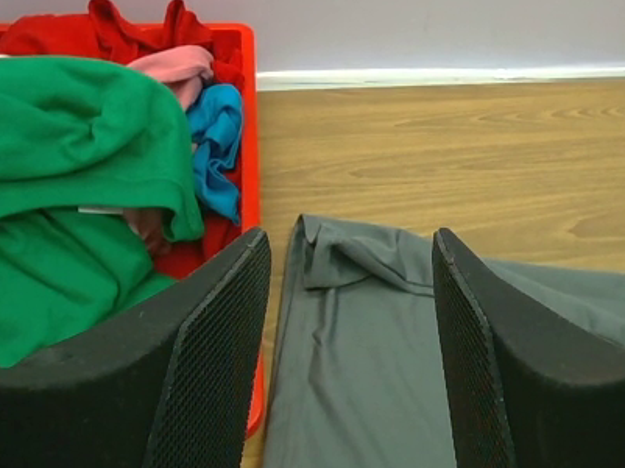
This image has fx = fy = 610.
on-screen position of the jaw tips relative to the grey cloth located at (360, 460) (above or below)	above
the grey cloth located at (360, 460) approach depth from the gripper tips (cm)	3.0
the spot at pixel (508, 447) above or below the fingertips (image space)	below
